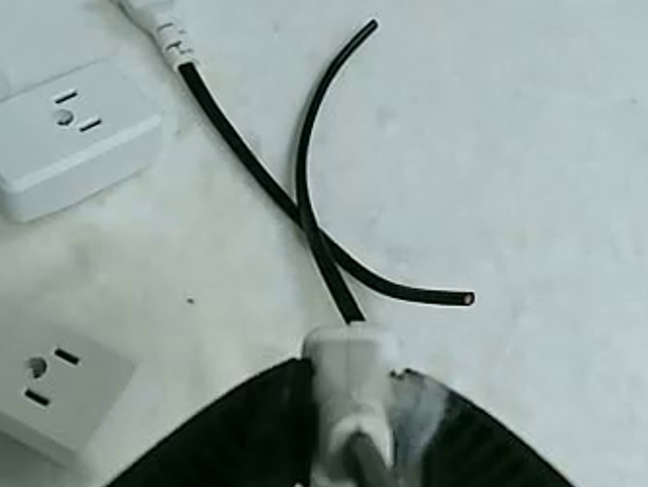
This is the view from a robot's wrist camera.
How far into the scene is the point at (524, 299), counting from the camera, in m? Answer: Approximately 0.264 m.
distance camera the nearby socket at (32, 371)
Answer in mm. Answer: Approximately 220 mm.
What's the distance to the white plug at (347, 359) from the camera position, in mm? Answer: Approximately 130 mm.
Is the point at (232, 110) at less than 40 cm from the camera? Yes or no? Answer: Yes.
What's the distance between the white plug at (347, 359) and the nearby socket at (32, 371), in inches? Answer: Approximately 4.6 in.
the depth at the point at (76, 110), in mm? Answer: Approximately 253 mm.
